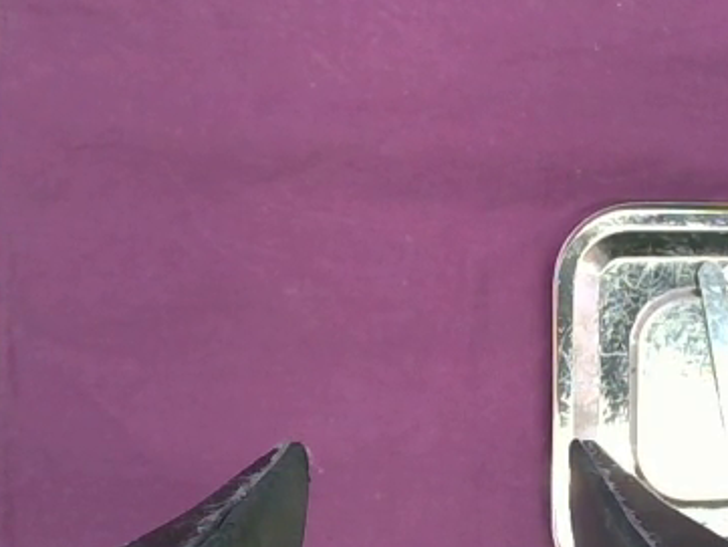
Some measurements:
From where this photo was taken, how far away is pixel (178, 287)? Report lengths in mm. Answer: 333
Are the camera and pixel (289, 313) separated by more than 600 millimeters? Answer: no
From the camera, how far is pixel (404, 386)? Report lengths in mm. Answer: 327
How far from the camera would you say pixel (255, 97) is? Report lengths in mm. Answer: 332
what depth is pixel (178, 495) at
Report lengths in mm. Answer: 332
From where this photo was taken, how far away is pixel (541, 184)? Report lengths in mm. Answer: 325
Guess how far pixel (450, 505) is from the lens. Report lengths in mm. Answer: 325
